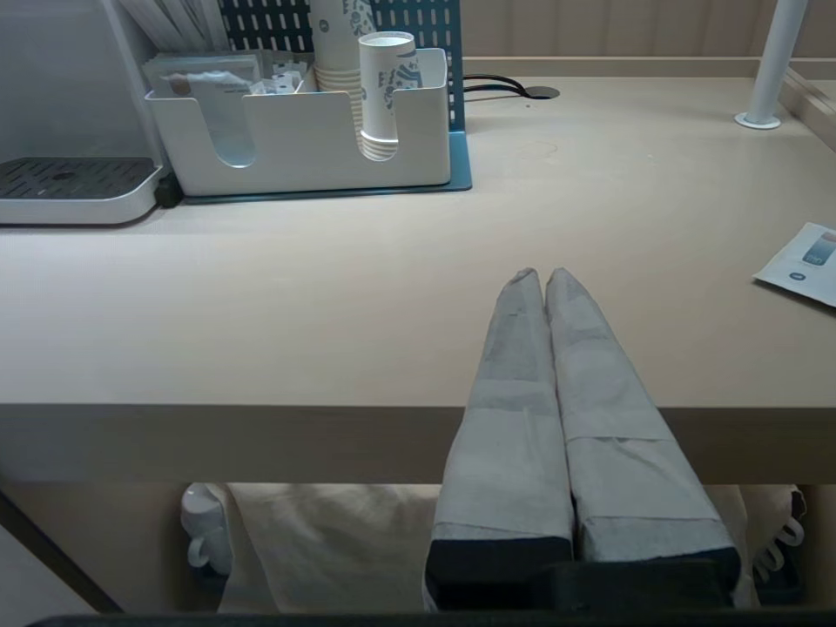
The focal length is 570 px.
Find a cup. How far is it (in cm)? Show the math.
Position in the image: (387, 49)
Opposite edges: (362, 88), (423, 84)
Span in pixels = sqrt((423 - 362)^2 + (88 - 84)^2) = 61 px
True span ≈ 5.9 cm
Depth = focal length * true span / span in pixels = 570 * 5.9 / 61 = 55.1 cm
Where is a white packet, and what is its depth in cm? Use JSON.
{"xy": [832, 266], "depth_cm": 48.3}
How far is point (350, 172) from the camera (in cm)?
58.4
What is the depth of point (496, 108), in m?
0.796
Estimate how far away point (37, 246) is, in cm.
52.9
